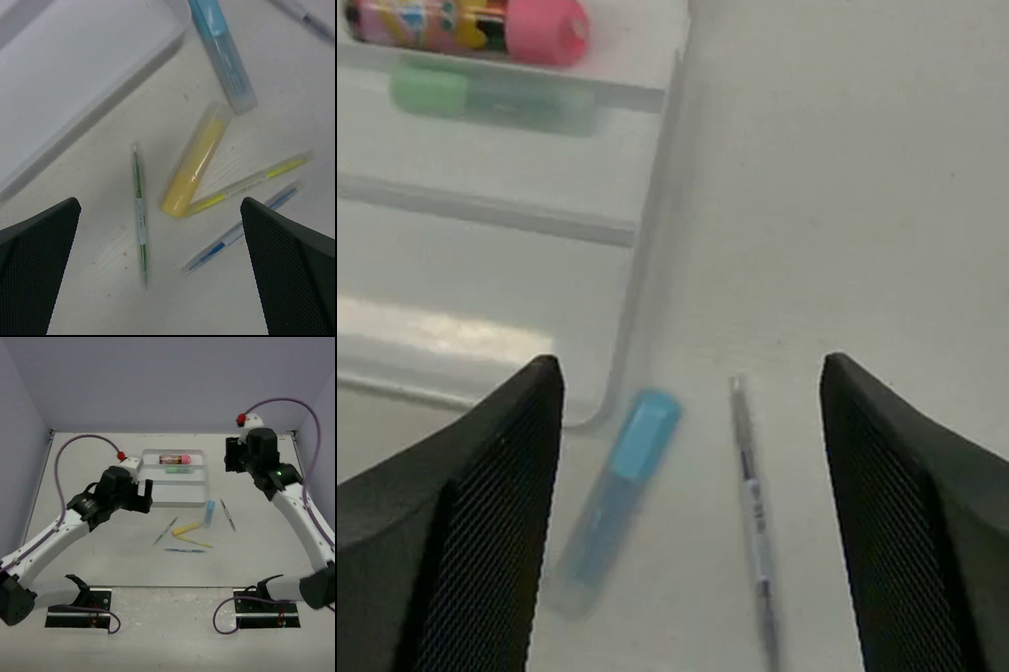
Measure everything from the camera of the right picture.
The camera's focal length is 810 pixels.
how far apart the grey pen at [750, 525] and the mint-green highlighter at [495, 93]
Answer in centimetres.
27.0 centimeters.
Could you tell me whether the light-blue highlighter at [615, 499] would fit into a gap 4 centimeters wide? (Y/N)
Y.
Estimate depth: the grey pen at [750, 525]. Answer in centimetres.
40.8 centimeters.
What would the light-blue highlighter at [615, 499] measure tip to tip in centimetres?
11.9 centimeters.
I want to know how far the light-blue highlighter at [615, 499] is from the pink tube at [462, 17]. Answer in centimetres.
27.1 centimeters.
